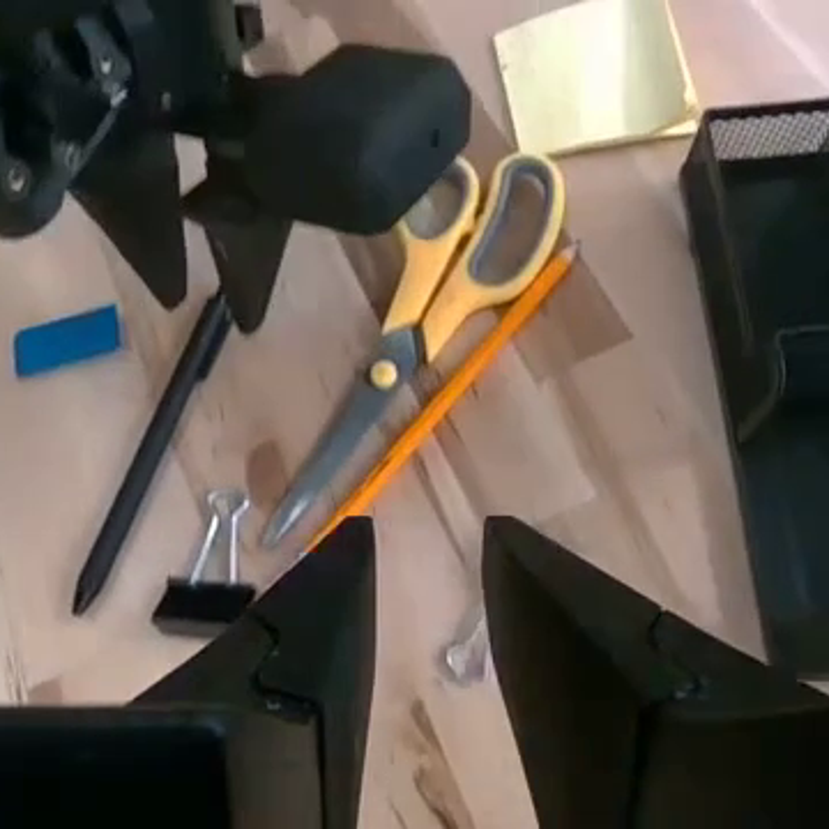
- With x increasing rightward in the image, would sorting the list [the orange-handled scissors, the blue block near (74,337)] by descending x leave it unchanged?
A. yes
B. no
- A. yes
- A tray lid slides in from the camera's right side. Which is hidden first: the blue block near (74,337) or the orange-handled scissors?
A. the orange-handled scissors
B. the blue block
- A. the orange-handled scissors
